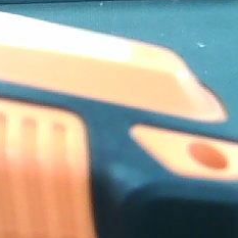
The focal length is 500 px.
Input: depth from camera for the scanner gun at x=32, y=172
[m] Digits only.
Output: 0.060
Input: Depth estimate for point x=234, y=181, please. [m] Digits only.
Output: 0.062
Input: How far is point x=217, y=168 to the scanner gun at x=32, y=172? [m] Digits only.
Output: 0.024
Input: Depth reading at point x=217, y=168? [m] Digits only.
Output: 0.064
